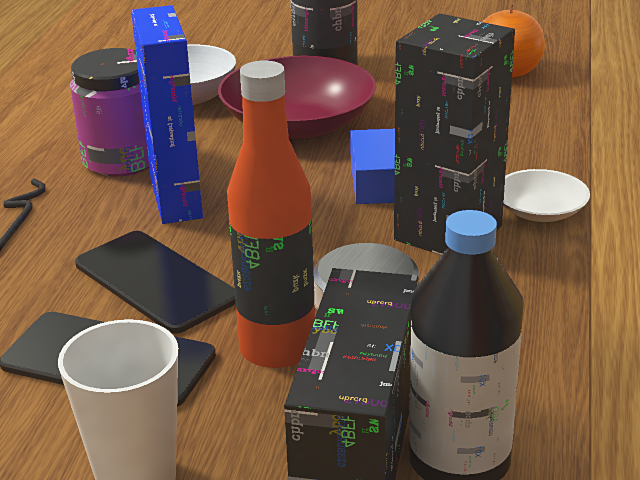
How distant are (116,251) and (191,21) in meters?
0.574

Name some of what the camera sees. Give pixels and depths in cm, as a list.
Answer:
- phone [157, 281]: 96.3 cm
- bottle [464, 358]: 69.8 cm

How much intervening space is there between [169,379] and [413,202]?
0.352m

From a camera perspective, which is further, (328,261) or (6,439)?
(328,261)

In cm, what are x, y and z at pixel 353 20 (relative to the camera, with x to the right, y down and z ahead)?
(3.8, -24.9, 130.5)

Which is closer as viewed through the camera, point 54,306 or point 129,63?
point 54,306

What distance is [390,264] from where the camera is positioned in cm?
92.6

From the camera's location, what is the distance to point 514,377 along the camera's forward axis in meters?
0.727

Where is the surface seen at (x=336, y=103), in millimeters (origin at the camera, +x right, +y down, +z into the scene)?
(18, -149, 1253)

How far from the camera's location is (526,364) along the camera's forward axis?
0.868 metres

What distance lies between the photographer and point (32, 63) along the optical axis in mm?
1391

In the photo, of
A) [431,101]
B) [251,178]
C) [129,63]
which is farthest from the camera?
[129,63]

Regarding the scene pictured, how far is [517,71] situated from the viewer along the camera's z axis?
1291 millimetres

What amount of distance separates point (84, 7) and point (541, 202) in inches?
30.19

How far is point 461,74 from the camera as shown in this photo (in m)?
0.904

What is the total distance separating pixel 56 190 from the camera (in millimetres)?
1119

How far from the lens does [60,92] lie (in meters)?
1.316

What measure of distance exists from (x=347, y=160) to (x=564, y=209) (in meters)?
0.227
